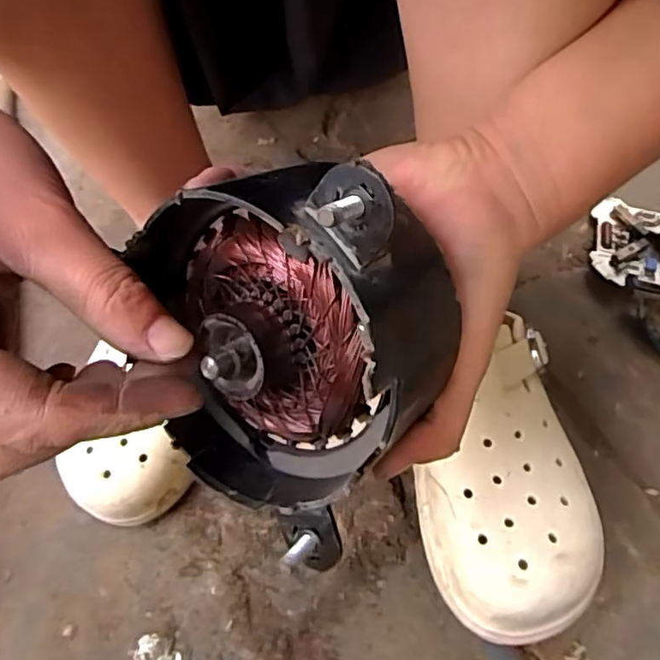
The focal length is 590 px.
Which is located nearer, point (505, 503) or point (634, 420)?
point (505, 503)

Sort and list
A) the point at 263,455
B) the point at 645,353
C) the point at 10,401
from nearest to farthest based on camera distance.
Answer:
the point at 10,401 → the point at 263,455 → the point at 645,353

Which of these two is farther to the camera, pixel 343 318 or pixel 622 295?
pixel 622 295

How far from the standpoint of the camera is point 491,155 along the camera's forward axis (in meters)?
0.223

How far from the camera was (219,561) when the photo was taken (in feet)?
1.450

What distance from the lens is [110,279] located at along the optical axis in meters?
0.181

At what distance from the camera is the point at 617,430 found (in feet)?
1.445

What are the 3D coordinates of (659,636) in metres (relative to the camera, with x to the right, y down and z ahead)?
(0.212, 0.191, 0.407)

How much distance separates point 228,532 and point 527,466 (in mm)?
214

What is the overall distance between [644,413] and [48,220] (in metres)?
0.421

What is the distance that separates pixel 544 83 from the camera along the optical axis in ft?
0.724

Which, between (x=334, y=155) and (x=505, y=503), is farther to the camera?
(x=334, y=155)

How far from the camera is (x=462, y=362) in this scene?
217 mm

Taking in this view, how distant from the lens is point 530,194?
217 millimetres

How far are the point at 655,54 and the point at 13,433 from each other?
0.812 feet

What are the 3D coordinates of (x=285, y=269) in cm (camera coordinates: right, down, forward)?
(-1.4, -2.1, 19.2)

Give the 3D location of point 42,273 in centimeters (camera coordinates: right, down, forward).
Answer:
(-8.5, -1.8, 17.9)

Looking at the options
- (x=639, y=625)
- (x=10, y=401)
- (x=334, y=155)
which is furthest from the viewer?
(x=334, y=155)

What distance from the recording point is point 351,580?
0.430m

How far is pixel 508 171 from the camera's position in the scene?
0.220 metres

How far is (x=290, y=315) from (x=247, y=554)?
0.960ft

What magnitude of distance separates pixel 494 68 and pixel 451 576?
0.274m

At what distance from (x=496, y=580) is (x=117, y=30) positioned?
1.102 ft
